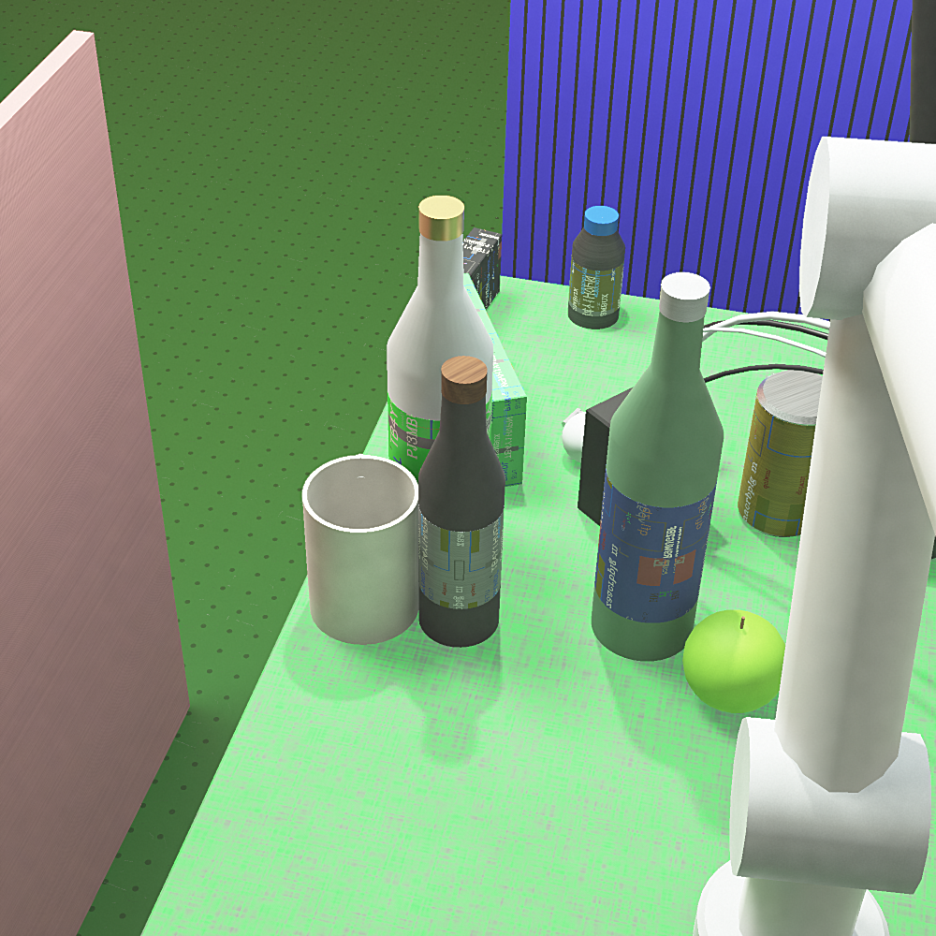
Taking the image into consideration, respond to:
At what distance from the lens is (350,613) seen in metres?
1.137

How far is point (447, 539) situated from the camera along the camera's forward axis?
1089 mm

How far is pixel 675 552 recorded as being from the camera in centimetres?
108.1

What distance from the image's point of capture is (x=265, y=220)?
9.905 ft

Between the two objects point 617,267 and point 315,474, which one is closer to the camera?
point 315,474

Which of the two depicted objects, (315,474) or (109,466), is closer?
(315,474)

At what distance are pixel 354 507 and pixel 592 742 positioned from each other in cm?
24.8

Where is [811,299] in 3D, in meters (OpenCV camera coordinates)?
(0.164, -0.081, 0.756)

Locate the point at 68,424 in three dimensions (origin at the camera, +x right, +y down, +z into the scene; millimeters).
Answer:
(-397, -43, 1574)

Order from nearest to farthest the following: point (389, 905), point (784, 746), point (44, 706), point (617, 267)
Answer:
point (784, 746), point (389, 905), point (617, 267), point (44, 706)

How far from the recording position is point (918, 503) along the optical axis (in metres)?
0.779

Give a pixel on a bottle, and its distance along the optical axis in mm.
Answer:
(596,270), 1423 mm

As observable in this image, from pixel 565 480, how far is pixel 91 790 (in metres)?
0.796

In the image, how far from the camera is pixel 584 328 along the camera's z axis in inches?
57.71

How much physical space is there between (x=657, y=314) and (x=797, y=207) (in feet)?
1.144

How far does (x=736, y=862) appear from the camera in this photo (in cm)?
86.2

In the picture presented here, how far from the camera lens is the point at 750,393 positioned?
1395mm

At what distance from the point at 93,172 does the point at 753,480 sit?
0.719 metres
